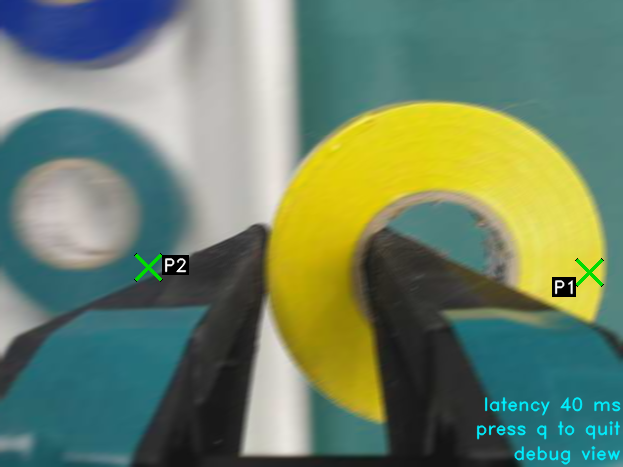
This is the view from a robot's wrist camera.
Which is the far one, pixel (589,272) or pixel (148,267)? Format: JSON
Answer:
{"value": "pixel (148,267)"}
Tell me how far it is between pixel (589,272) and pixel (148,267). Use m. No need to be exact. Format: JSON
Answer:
{"value_m": 0.15}
